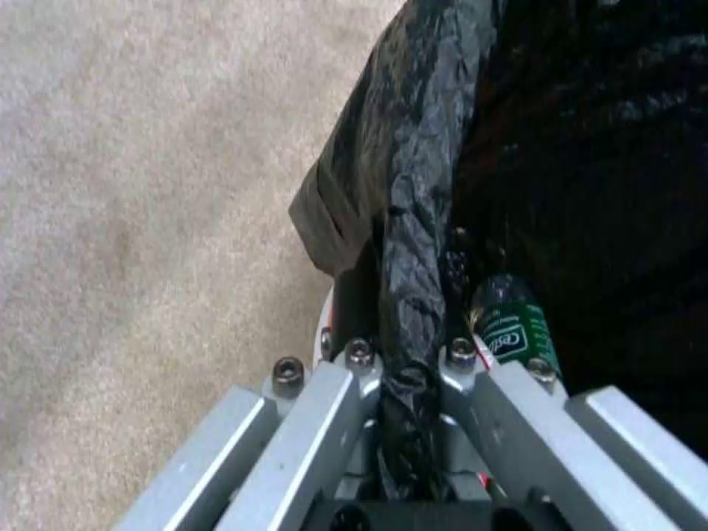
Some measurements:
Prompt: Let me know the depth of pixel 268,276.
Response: roughly 32.7 centimeters

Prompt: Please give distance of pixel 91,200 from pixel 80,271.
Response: roughly 4.4 centimeters

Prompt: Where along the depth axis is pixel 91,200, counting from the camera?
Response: roughly 29.1 centimeters

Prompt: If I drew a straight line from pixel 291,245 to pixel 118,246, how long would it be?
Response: roughly 14.3 centimeters

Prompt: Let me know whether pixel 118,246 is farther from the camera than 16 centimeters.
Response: yes

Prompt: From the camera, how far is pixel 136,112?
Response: roughly 31.3 centimeters

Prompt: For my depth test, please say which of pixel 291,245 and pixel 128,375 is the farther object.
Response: pixel 291,245

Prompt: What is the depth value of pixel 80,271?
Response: roughly 28.0 centimeters

